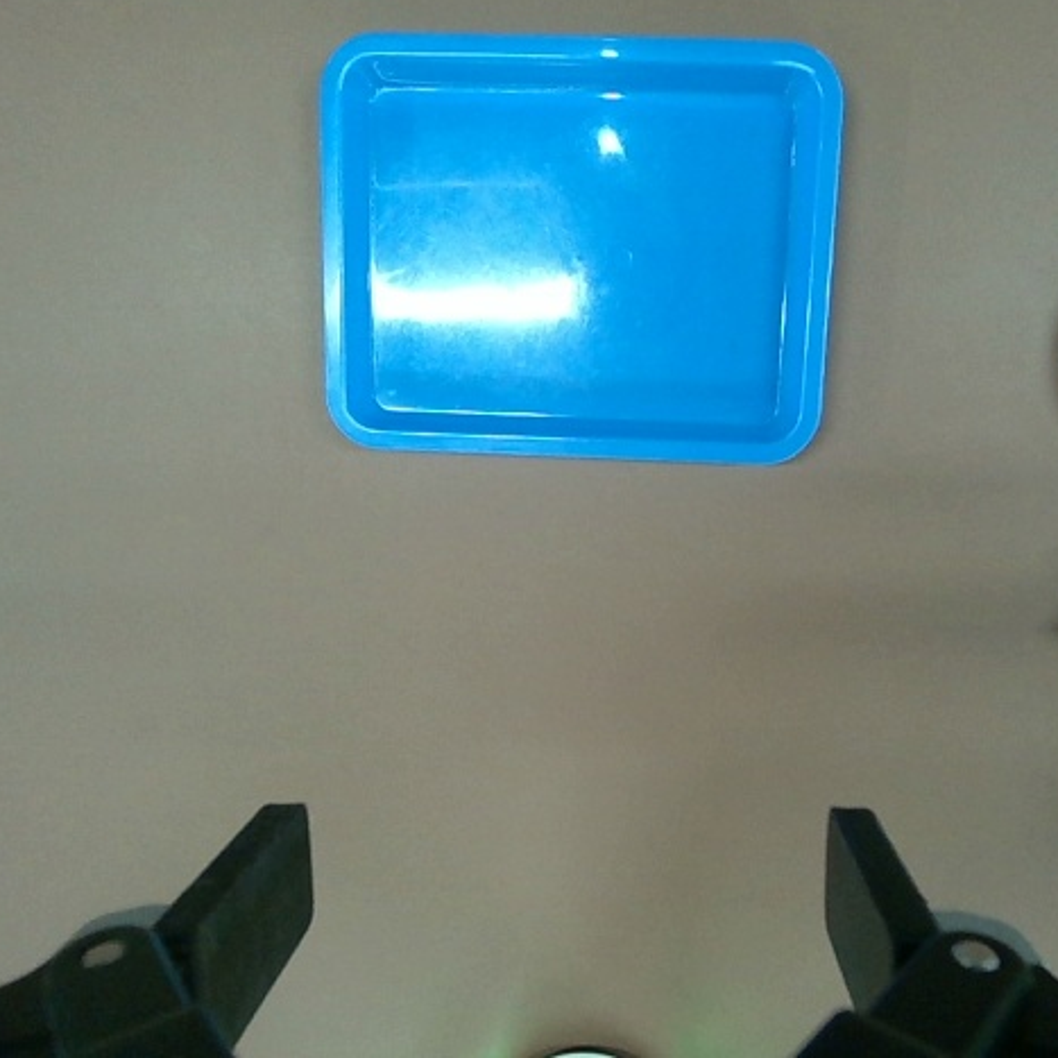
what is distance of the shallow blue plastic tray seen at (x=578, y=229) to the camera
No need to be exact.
23in
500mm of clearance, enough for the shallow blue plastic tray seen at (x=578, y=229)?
yes
